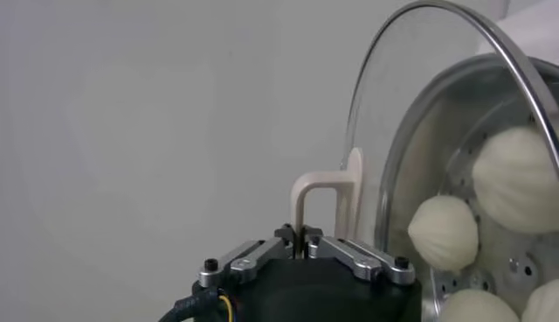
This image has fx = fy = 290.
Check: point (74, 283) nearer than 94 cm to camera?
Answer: Yes
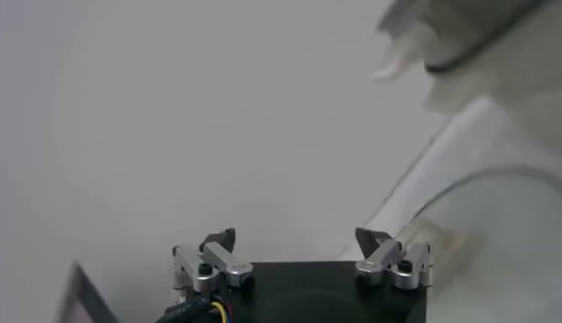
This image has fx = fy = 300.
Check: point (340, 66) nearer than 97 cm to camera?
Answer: Yes
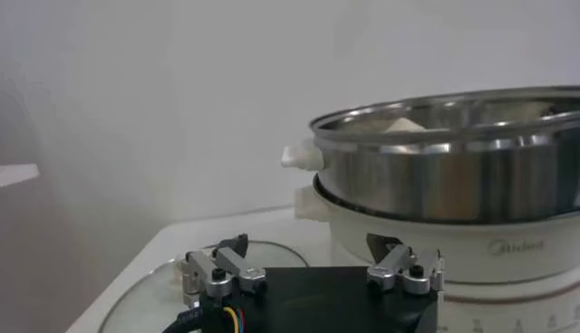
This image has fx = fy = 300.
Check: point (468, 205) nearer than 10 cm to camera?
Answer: No
